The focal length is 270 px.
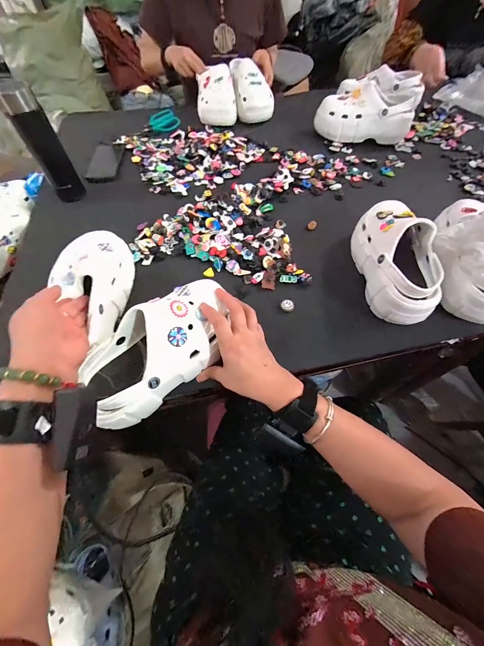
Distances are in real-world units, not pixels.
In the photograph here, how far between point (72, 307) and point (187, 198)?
0.404m

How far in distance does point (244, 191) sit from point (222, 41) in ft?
2.158

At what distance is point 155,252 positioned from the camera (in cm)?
54.4

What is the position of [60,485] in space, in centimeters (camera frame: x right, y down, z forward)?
(-17.3, 15.4, 25.3)

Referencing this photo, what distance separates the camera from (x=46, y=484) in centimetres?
23.9

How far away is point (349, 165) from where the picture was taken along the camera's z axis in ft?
2.298

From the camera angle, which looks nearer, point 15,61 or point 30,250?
point 30,250

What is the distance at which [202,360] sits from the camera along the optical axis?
0.381 metres

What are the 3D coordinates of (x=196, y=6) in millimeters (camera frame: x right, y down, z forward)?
(-140, -980, 825)

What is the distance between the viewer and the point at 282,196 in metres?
0.648

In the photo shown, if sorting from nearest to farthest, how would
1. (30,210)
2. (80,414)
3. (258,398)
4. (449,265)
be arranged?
(80,414), (258,398), (449,265), (30,210)

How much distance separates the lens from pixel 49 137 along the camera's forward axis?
550 millimetres

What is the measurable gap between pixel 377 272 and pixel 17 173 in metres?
1.219

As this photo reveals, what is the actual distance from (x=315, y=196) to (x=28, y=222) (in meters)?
0.685

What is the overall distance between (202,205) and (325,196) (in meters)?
0.295

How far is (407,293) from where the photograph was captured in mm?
402

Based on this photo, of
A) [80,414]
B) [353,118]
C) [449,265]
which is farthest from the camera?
[353,118]

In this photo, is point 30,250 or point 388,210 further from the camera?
point 30,250

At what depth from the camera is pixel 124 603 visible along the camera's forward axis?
61.7 cm

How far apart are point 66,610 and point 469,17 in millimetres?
2006

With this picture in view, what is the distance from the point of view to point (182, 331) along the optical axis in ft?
1.194

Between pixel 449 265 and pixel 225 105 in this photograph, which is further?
pixel 225 105

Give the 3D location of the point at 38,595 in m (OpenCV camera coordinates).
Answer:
(-0.172, 0.230, 0.224)
